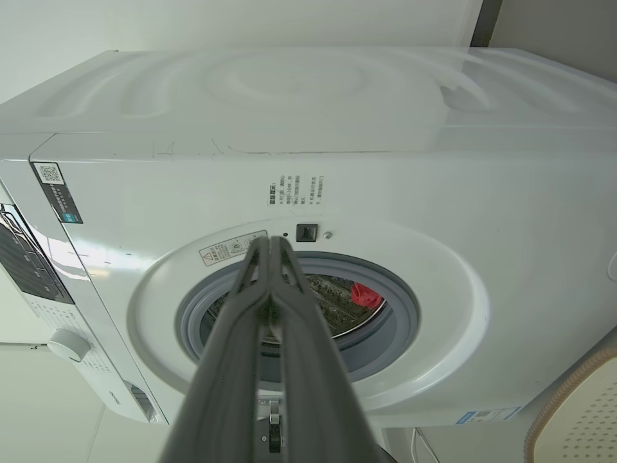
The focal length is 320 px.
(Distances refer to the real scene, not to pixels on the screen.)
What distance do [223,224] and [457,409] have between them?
598 millimetres

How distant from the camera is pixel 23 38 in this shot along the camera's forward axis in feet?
1.920

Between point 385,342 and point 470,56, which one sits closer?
point 385,342

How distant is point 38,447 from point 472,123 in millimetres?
1459

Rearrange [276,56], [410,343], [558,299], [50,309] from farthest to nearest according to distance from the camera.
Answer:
[276,56], [410,343], [558,299], [50,309]

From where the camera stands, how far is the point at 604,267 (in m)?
0.391

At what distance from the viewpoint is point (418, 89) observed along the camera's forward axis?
16.47 inches

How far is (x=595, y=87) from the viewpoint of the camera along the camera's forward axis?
478 mm

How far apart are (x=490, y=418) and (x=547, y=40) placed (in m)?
0.737

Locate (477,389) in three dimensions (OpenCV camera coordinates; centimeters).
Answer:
(28.6, 26.9, 57.4)

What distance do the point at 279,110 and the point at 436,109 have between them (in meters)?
0.168

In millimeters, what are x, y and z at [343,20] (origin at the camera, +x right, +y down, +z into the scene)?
(76, -464, 701)

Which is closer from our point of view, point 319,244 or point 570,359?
point 319,244

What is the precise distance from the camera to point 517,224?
0.331m

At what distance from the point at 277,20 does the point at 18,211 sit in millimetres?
641

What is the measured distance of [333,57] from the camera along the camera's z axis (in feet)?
1.911

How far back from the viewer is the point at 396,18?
28.07 inches

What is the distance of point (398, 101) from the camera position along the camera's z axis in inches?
14.74

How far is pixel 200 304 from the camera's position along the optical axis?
15.26 inches

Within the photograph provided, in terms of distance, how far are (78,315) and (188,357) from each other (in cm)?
17.4

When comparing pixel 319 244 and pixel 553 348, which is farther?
pixel 553 348

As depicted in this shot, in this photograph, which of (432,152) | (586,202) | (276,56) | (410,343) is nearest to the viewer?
(432,152)

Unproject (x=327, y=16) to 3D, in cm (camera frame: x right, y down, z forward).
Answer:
(4.1, -47.1, 69.2)
